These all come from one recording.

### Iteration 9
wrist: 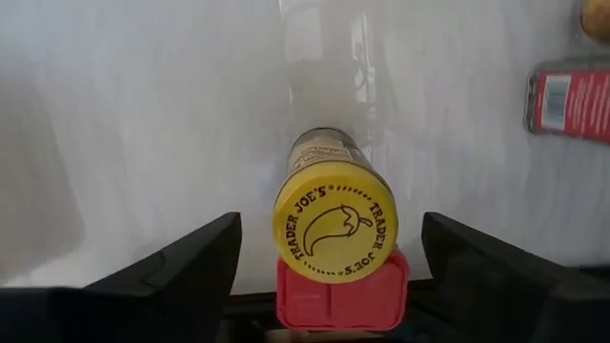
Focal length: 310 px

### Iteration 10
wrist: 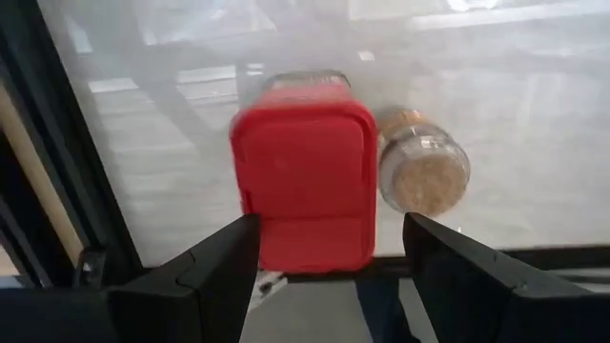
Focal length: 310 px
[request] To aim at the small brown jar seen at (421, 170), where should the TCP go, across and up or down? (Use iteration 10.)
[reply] 3.6 centimetres right, then 1.4 centimetres up

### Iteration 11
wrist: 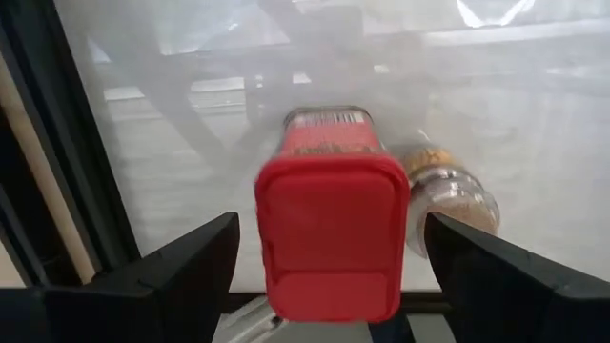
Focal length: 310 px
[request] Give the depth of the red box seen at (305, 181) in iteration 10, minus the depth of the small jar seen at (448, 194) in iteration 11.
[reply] -2.3 centimetres
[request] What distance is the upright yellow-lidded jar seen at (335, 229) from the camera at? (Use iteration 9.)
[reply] 10.9 centimetres
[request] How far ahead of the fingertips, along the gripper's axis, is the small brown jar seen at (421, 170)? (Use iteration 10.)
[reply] 2.2 centimetres
